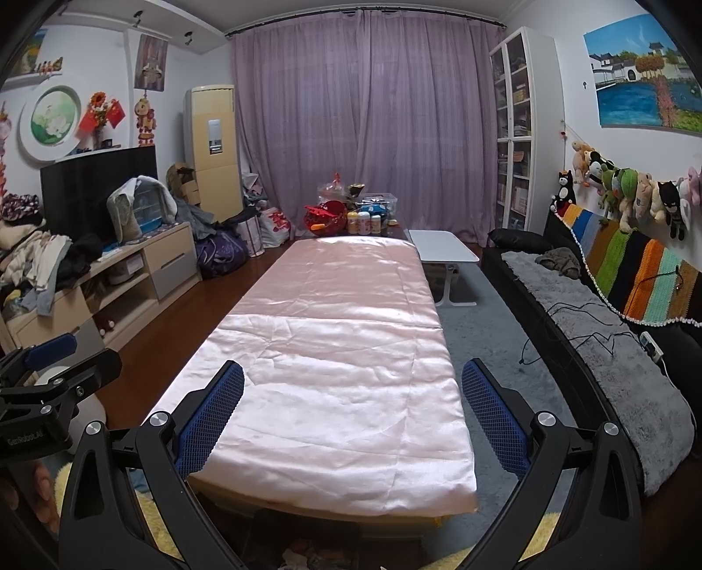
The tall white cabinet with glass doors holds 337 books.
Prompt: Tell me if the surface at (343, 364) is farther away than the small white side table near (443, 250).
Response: No.

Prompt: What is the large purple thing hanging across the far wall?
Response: A curtain

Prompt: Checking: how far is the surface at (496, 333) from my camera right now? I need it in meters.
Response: 1.14 m.

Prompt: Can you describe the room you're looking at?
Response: I'm looking at a living room with a long surface covered in shiny pale pink cloth in the middle. On the left is a low cabinet piled with clothes below a dark television, and on the right is a black sofa with plush toys hanging above it. Curtains cover the far wall, with a tall white cabinet beside them.

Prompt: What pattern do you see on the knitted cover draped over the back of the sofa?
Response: Multicoloured stripes

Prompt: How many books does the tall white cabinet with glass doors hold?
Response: 337 books

